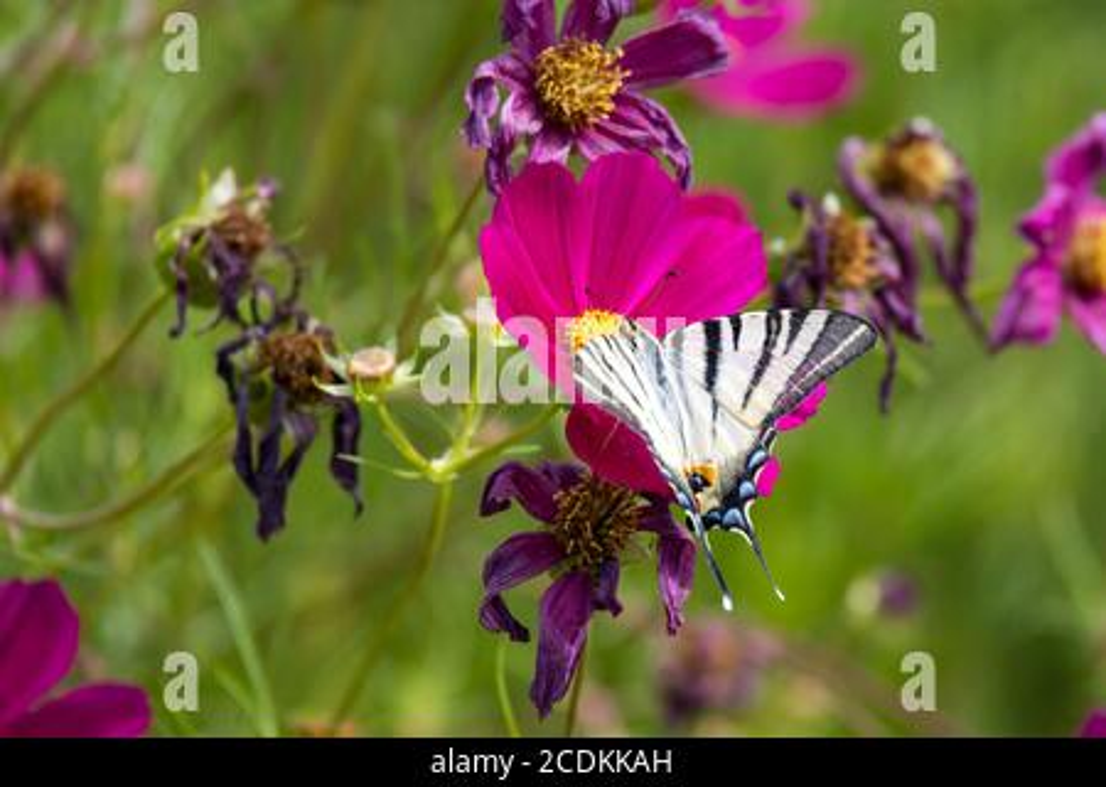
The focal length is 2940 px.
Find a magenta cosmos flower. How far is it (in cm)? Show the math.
Position in the image: (613, 274)
Edges: (586, 461), (632, 153)
Apparent size = sqrt((632 - 586)^2 + (461 - 153)^2) = 311 px
True size ≈ 4.8 cm
Distance = focal length * true size / apparent size = 2940 * 4.8 / 311 = 45.4 cm
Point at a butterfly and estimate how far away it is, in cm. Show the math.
Position in the image: (716, 402)
Edges: (647, 443), (854, 316)
Apparent size = sqrt((854 - 647)^2 + (443 - 316)^2) = 243 px
True size ≈ 3.5 cm
Distance = focal length * true size / apparent size = 2940 * 3.5 / 243 = 42.3 cm
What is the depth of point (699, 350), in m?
0.430
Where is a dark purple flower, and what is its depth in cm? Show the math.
Position in the image: (573, 561)
Edges: (532, 699), (603, 480)
Apparent size = sqrt((603 - 532)^2 + (699 - 480)^2) = 230 px
True size ≈ 3.4 cm
Distance = focal length * true size / apparent size = 2940 * 3.4 / 230 = 43.5 cm
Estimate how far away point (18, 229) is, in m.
0.554
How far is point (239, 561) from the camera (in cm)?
63.6
